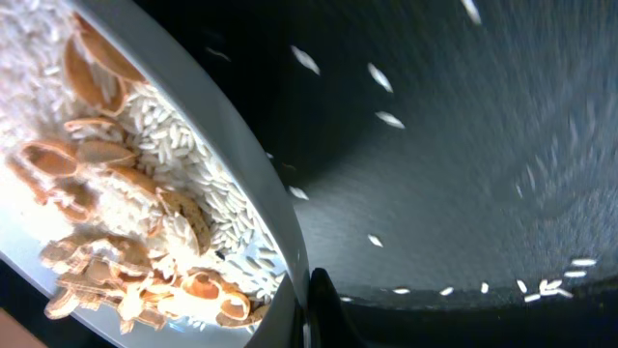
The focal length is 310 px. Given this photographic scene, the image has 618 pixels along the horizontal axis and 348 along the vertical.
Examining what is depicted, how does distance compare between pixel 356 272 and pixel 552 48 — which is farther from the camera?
pixel 356 272

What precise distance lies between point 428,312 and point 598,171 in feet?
0.336

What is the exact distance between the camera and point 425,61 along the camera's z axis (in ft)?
0.333

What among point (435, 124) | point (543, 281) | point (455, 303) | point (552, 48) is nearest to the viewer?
point (552, 48)

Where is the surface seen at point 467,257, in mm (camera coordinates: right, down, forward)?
(70, 37, 138)

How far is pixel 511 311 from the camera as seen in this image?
14.5 centimetres

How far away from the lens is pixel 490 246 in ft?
0.434

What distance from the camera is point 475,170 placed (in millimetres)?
117

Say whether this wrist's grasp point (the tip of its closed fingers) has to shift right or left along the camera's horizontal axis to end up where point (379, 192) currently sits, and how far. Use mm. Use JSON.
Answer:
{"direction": "right", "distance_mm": 31}

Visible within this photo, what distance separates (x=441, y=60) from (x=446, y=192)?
0.170 ft

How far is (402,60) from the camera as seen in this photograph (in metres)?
0.103

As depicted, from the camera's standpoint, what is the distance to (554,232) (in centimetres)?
12.1

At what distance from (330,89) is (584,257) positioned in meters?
0.120

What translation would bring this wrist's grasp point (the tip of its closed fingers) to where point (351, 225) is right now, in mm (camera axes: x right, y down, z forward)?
(21, -9, 56)

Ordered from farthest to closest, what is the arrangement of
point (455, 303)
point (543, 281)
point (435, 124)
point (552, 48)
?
point (455, 303)
point (543, 281)
point (435, 124)
point (552, 48)

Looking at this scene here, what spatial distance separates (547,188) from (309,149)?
0.297ft

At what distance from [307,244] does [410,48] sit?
0.354 feet

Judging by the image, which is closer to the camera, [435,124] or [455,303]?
[435,124]

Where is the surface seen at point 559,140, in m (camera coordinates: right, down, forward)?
(0.083, -0.011, 0.103)

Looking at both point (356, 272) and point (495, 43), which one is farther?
point (356, 272)

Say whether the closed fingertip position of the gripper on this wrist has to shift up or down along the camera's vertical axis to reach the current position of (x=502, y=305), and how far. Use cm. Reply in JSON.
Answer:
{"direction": "down", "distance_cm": 2.9}

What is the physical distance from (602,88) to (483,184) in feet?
0.146

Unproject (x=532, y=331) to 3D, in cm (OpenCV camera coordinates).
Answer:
(9.9, 7.0, 13.8)

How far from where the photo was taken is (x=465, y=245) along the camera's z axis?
13.5 centimetres

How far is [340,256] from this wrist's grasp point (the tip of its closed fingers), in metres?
0.074

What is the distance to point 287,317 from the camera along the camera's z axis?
0.214ft

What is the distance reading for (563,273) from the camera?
0.129 m
